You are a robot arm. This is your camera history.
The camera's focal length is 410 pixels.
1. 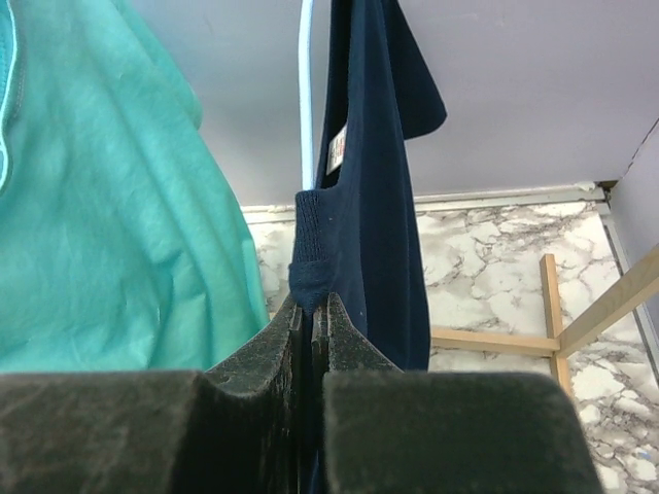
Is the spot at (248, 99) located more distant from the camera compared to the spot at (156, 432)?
yes
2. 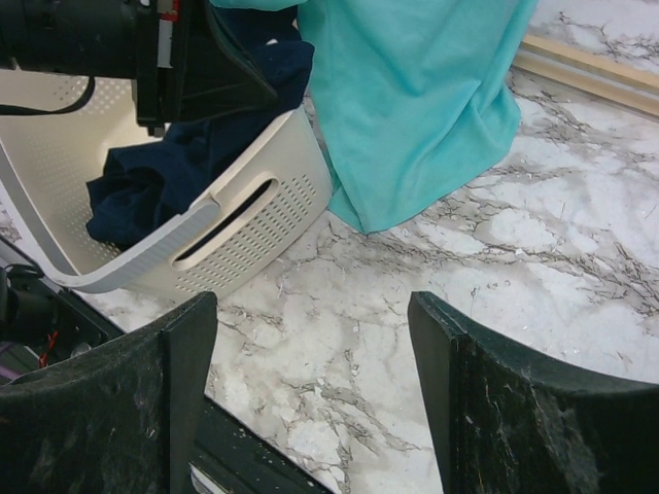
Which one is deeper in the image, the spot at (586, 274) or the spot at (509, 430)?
the spot at (586, 274)
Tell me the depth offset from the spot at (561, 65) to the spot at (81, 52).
roughly -26cm
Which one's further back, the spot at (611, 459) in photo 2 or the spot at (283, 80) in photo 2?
the spot at (283, 80) in photo 2
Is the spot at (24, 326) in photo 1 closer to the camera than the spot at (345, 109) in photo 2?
yes
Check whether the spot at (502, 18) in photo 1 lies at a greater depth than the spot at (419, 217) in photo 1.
no
